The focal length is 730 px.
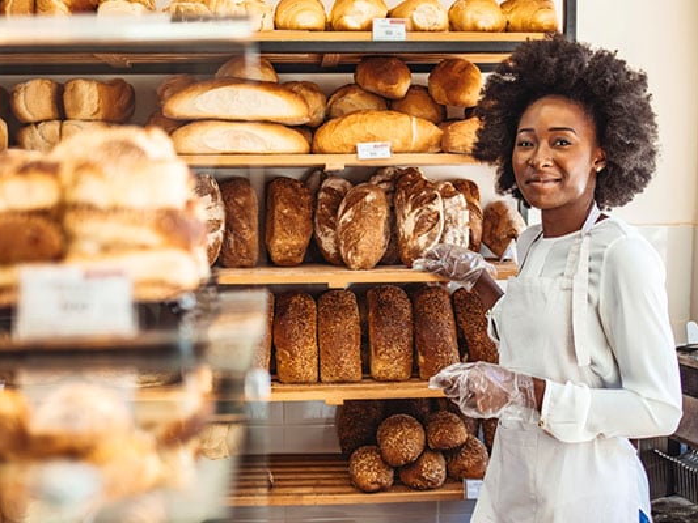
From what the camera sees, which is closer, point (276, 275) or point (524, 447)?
point (524, 447)

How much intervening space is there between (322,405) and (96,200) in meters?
2.18

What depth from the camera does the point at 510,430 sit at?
1.71 meters

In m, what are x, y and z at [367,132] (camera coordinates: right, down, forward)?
(0.06, -0.40, 2.29)

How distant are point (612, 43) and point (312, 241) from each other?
4.54 ft

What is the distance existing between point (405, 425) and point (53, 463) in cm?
187

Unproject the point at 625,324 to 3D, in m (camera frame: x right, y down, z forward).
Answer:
(0.56, 0.13, 1.48)

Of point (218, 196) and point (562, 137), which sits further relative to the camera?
point (562, 137)

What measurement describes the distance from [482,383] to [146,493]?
1029 millimetres

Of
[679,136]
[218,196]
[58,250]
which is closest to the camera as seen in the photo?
[58,250]

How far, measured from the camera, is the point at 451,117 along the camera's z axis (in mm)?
2640

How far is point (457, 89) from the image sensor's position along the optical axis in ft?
7.85

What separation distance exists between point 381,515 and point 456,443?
0.55 m

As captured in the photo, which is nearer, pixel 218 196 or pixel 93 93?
pixel 93 93

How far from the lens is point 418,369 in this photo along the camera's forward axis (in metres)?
2.47

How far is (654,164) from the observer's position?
1.70 m

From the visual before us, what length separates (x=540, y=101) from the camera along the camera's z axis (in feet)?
5.39

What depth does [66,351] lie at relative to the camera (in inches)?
24.3

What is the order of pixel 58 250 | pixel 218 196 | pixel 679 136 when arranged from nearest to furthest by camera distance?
pixel 58 250, pixel 218 196, pixel 679 136

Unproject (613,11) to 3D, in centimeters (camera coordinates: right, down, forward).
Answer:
(101, -95, 278)

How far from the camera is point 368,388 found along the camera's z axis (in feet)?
7.67

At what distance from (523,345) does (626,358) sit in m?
0.25

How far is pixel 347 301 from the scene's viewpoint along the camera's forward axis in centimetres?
253
